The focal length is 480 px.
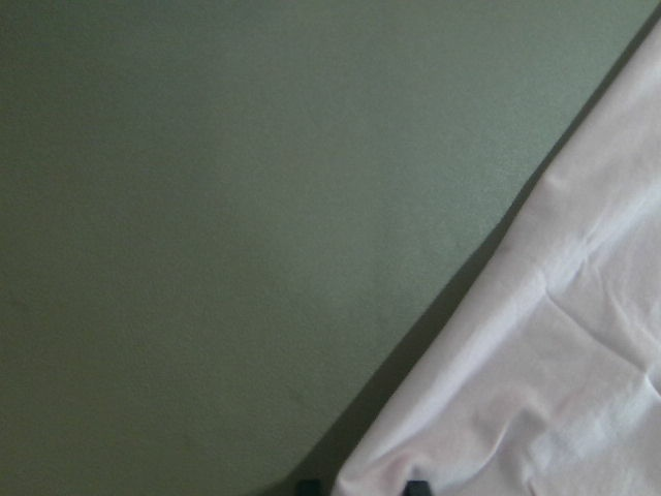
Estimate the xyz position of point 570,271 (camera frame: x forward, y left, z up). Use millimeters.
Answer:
(187, -93, -8)

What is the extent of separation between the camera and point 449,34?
7.28 inches

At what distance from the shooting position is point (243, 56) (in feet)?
0.54

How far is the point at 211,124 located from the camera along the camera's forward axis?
0.522ft

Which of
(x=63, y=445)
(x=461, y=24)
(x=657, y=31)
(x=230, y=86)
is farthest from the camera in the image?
(x=657, y=31)

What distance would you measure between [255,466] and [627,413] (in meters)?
0.14

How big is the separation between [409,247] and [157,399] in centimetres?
9.7

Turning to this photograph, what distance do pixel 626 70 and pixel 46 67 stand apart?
0.22 m

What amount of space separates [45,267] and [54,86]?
5.6 cm

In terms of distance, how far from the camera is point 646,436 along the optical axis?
18.5 centimetres

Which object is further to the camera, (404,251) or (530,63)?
(530,63)

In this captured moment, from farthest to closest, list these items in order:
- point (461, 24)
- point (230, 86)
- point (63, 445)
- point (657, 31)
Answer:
point (657, 31) → point (461, 24) → point (230, 86) → point (63, 445)

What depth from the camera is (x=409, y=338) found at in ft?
0.55

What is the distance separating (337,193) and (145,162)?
0.208 feet

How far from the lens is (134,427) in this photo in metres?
0.14

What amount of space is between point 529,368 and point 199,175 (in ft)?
0.44

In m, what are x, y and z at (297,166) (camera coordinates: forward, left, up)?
(0.165, 0.011, 0.029)

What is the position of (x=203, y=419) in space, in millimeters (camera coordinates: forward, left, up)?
(149, 40, -52)

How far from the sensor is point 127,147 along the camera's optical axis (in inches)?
5.98

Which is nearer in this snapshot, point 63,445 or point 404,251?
point 63,445

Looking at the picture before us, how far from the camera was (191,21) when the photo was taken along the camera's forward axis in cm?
16.1

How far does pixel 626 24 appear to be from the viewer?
0.680 feet
